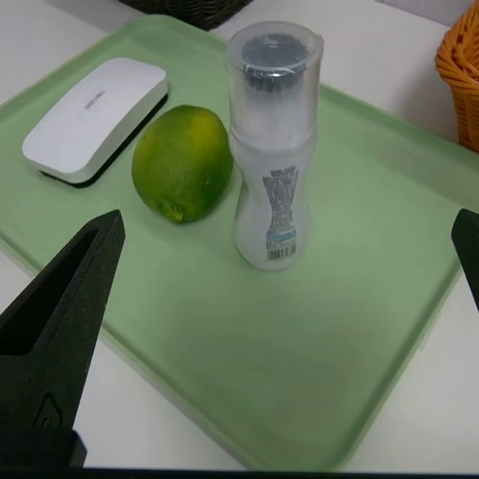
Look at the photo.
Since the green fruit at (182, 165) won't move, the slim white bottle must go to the left in the image to meet it.
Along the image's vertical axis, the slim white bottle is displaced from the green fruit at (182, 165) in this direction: up.
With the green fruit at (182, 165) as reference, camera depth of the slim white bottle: closer.
